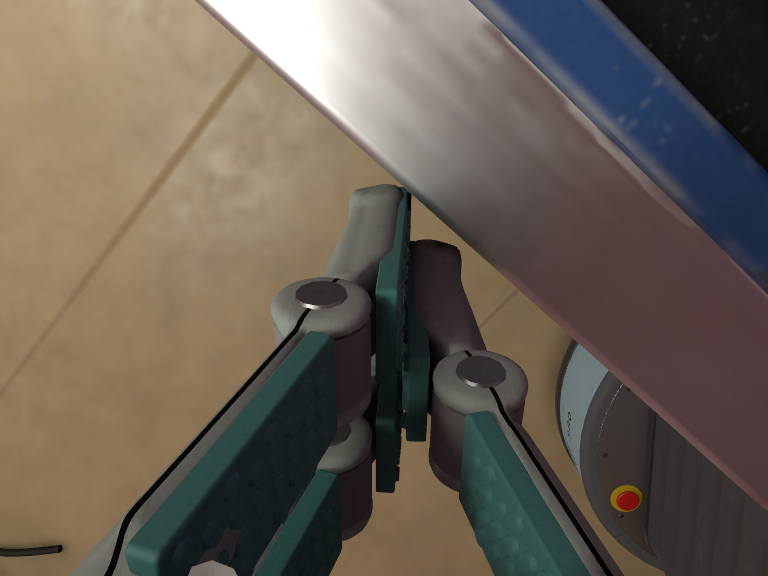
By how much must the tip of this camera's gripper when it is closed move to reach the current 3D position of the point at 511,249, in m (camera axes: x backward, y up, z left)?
(0.006, 0.012, -0.022)

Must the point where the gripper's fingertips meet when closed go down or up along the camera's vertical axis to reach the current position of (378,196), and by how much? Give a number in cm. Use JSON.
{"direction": "up", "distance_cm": 2.3}

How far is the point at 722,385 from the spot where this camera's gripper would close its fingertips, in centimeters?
7.2

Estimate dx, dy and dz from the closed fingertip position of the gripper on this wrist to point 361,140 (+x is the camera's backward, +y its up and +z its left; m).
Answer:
(0.011, 0.034, 0.009)

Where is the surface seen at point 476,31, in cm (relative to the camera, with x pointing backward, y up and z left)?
(-11.5, 4.8, -1.7)

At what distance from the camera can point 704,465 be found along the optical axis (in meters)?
0.717

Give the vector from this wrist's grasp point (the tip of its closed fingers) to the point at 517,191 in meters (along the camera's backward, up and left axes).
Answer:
(0.009, 0.024, -0.022)

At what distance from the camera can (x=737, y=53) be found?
183 millimetres

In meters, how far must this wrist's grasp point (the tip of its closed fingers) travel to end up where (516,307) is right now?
1.001

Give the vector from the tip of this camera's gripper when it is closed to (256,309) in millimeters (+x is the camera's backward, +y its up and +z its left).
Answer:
(-998, -36, 240)

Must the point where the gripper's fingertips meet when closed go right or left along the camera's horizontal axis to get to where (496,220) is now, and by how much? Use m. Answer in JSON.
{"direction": "right", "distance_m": 0.019}

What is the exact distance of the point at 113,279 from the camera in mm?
1127

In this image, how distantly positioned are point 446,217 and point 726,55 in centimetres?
12.0

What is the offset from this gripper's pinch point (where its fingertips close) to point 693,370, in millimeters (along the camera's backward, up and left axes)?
(-1, -14, -63)

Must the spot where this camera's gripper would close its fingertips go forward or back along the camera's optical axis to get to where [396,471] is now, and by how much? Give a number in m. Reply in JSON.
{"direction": "back", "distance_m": 0.017}

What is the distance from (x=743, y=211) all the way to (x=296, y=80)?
91 mm

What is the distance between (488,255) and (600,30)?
47 millimetres

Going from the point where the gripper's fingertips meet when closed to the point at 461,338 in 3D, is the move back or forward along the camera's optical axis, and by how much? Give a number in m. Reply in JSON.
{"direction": "back", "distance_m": 0.027}

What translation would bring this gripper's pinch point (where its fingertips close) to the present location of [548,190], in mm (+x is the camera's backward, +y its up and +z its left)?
(10, 24, -29)

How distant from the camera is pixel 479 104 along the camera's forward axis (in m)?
0.119
